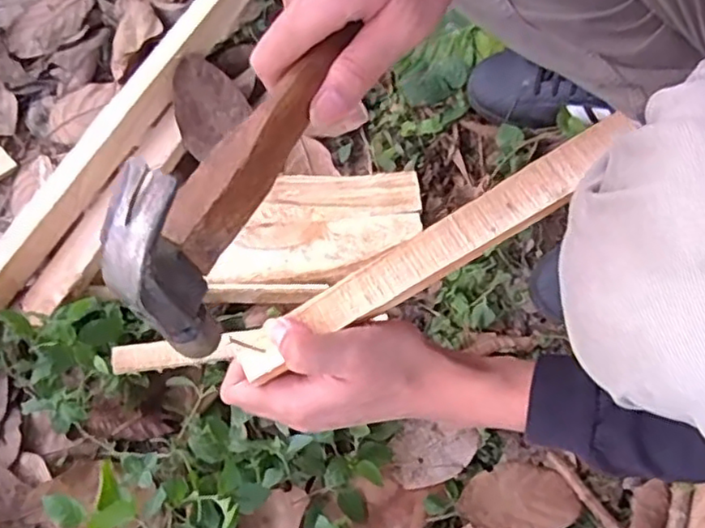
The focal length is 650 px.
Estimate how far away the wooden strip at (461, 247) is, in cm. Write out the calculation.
Endpoints: (242, 368), (637, 126)
Actual size ≈ 25.8 cm
Apparent size = √((637 - 242)² + (368 - 126)²) = 463 px
Distance = focal length × actual size / apparent size = 650 × 25.8 / 463 = 36.2 cm
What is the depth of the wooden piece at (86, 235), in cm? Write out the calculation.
Endpoints: (177, 123), (35, 313)
Actual size ≈ 23.9 cm
Apparent size = √((177 - 35)² + (313 - 123)²) = 237 px
Distance = focal length × actual size / apparent size = 650 × 23.9 / 237 = 65.5 cm
